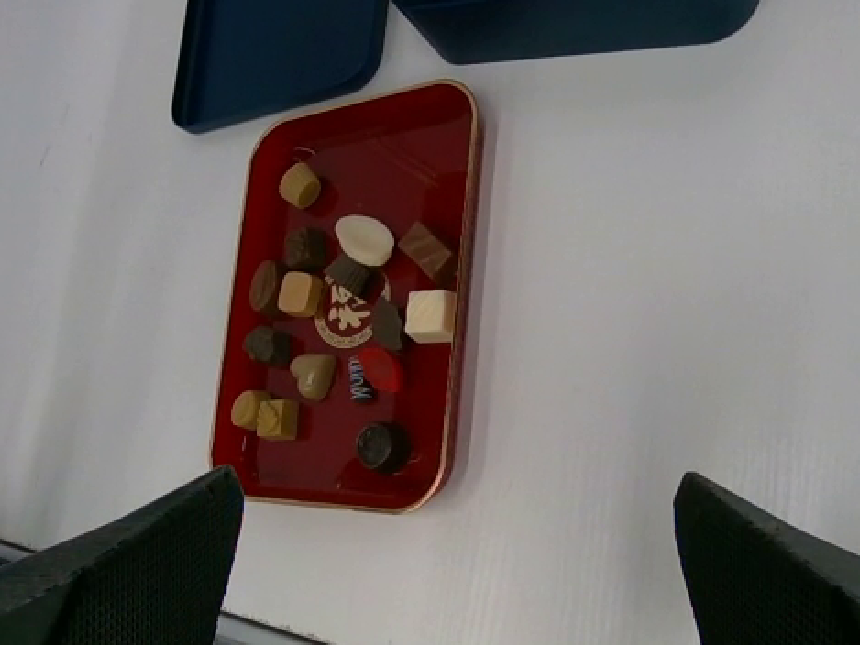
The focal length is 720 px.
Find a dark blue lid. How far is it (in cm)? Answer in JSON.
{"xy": [275, 39], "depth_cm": 49.9}
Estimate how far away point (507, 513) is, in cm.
35.4
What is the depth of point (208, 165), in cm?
51.2
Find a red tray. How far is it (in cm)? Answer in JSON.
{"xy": [395, 158], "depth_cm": 42.6}
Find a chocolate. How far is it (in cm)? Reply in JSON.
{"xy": [382, 444], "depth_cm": 37.7}
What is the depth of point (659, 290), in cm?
33.6
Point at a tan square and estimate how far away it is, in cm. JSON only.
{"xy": [301, 292], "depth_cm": 42.8}
